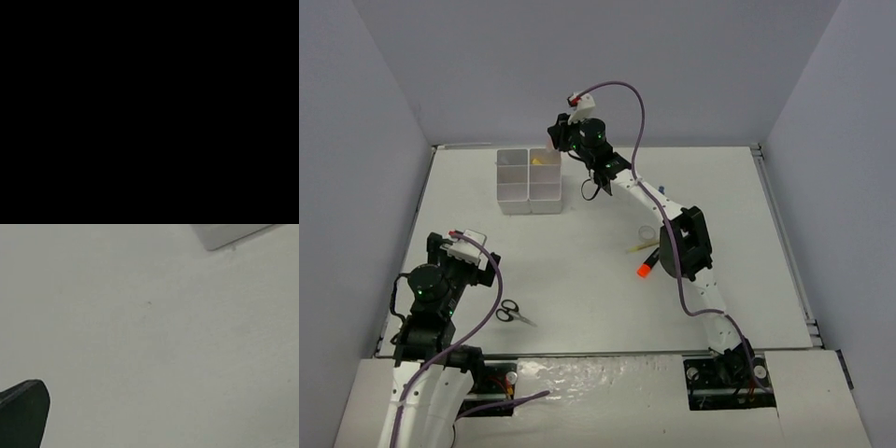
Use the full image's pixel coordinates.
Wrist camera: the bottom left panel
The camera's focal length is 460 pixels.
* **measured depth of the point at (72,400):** 43.3 centimeters
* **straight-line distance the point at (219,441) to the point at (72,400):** 15.0 centimeters
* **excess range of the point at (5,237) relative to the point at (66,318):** 10.2 centimeters
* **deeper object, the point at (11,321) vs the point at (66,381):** the point at (11,321)
